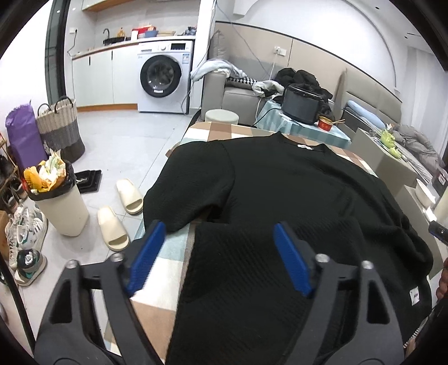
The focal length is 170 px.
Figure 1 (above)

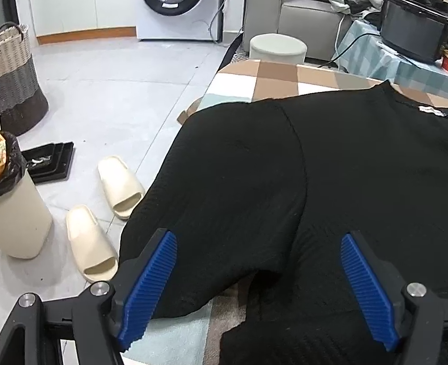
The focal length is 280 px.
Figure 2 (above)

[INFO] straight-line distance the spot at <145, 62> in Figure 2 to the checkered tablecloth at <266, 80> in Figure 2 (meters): 1.48
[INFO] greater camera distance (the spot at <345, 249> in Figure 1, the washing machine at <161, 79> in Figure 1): washing machine at <161, 79> in Figure 1
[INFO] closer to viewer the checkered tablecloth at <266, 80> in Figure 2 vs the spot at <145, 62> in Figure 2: checkered tablecloth at <266, 80> in Figure 2
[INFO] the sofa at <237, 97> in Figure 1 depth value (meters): 1.62
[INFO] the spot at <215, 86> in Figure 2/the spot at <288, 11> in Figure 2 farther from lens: spot at <288, 11> in Figure 2
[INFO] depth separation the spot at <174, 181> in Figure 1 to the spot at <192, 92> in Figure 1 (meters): 1.48
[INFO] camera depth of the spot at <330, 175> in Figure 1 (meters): 0.43
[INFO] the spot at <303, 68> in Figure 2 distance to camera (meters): 0.48
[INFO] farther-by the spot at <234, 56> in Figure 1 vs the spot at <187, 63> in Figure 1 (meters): 0.39
